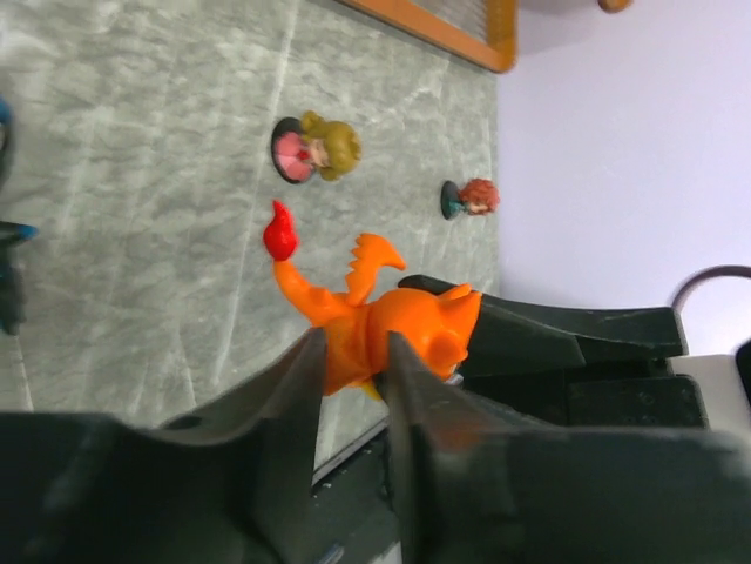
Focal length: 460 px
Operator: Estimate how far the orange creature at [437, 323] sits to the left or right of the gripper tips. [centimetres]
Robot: 2.8cm right
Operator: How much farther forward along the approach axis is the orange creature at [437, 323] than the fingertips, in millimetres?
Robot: ~11mm
